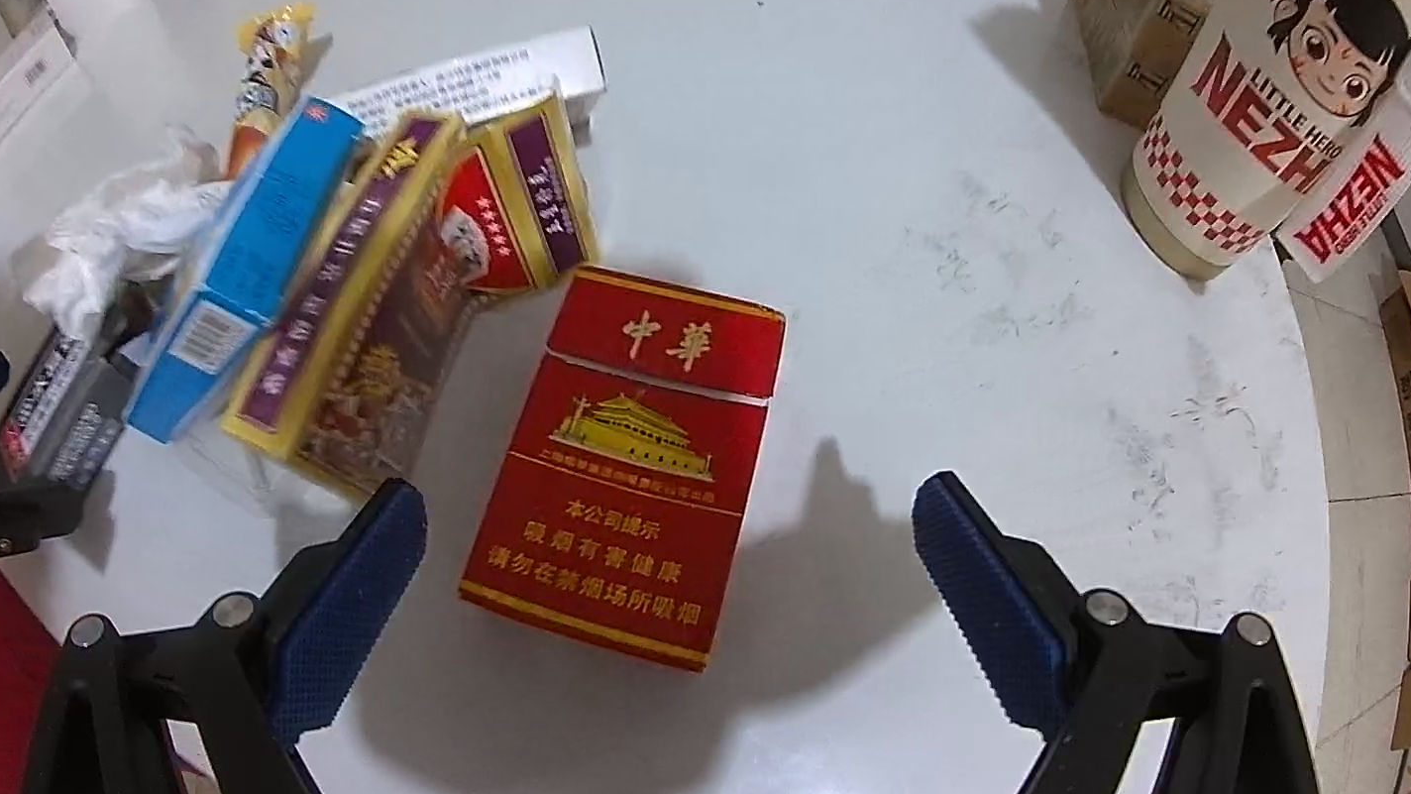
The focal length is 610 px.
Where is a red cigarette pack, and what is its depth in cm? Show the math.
Location: (609, 528)
Endpoints: (515, 432), (747, 494)
Apparent size = √((747 - 515)² + (494 - 432)²) = 240 px
Physical size ≈ 5.3 cm
Distance from the camera = focal length × physical size / apparent size = 610 × 5.3 / 240 = 13.5 cm
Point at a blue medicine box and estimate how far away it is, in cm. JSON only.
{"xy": [229, 291], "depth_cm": 8.9}
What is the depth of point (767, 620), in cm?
13.3
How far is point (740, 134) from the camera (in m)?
0.21
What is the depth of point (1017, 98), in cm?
22.8
